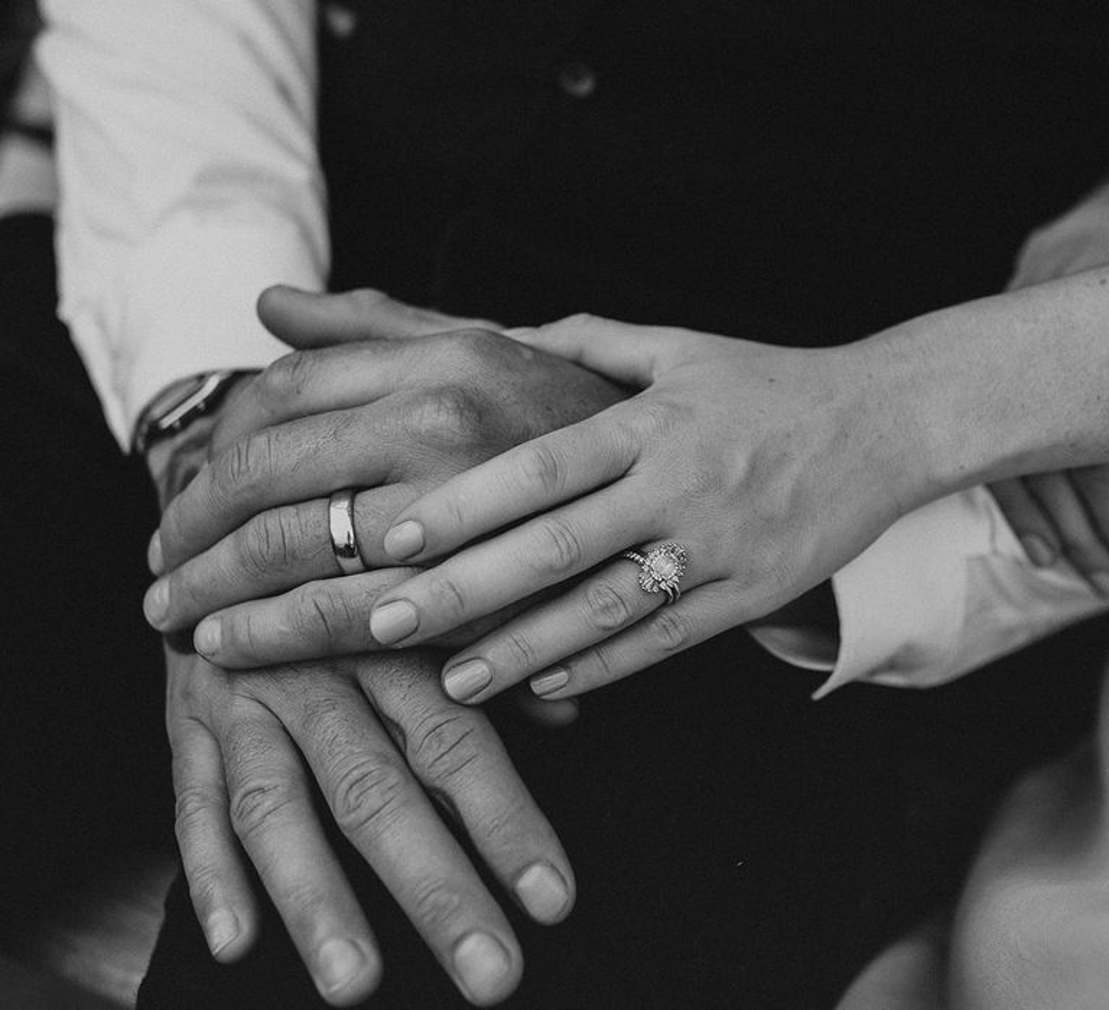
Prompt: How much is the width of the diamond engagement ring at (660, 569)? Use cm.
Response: 1.7 cm.

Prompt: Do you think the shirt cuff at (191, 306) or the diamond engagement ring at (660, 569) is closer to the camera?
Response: The diamond engagement ring.

